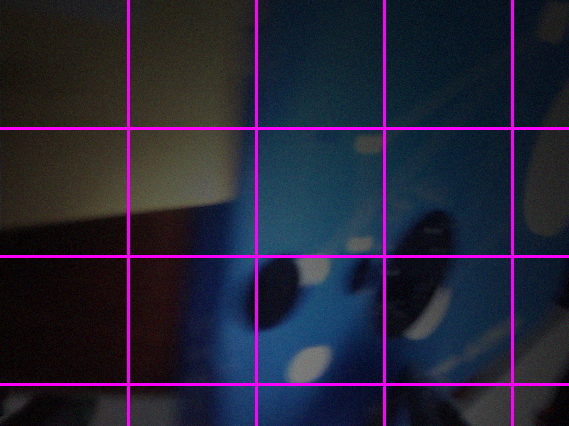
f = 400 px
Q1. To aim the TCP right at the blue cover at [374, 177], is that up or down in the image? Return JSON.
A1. {"result": "up"}

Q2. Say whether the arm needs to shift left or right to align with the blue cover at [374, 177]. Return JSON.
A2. {"result": "right"}

